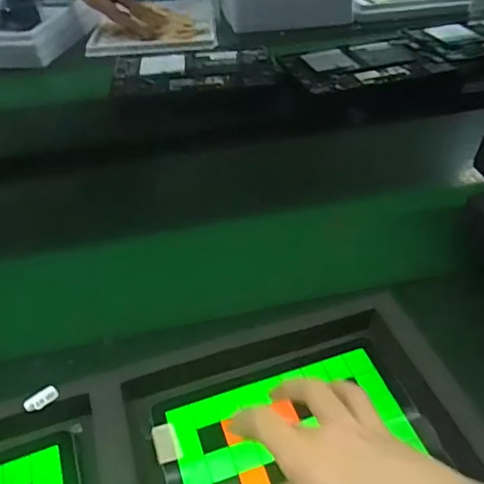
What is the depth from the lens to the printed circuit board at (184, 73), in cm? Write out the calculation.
Opposite edges: (112, 78), (275, 66)
Real span across the line of sight ≈ 26.7 cm
Apparent span = √((275 - 112)² + (78 - 66)²) = 163 px
Focal length ≈ 510 px
Depth = focal length · real span / apparent span = 510 · 26.7 / 163 = 83.5 cm
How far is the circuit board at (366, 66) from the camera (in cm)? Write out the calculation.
Opposite edges: (279, 59), (454, 69)
Real span across the line of sight ≈ 28.4 cm
Apparent span = √((454 - 279)² + (69 - 59)²) = 175 px
Depth = focal length · real span / apparent span = 510 · 28.4 / 175 = 82.8 cm
